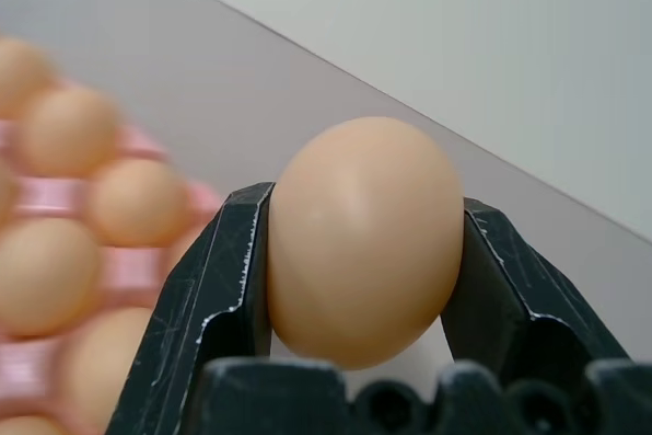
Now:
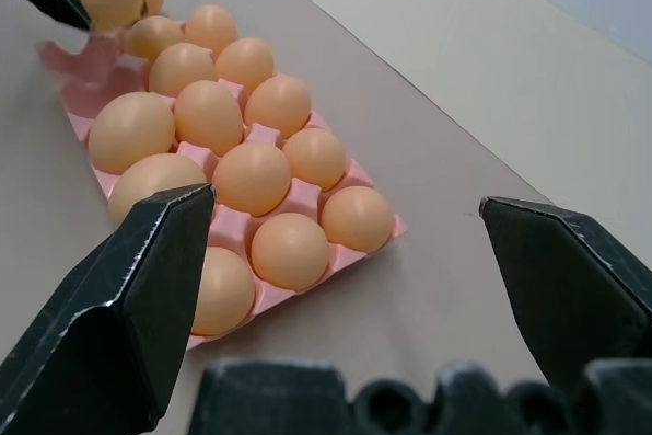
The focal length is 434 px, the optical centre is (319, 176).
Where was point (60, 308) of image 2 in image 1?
on the gripper
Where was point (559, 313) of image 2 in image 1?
on the gripper
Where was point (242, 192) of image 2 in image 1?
[24, 309]
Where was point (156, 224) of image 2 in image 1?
on the gripper
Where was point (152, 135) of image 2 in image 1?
out of view
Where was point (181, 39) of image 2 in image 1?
out of view
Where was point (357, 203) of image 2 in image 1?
hidden
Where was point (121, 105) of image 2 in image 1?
out of view
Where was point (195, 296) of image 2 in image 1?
on the gripper
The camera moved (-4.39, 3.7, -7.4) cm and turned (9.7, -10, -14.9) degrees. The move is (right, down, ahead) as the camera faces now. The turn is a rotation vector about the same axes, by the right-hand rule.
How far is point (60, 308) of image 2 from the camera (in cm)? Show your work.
Match in image 1: it moves with the camera, so can't triangulate
Depth ≈ 5.6 cm
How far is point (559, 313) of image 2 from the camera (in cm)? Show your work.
Match in image 1: it moves with the camera, so can't triangulate
Depth ≈ 7.3 cm
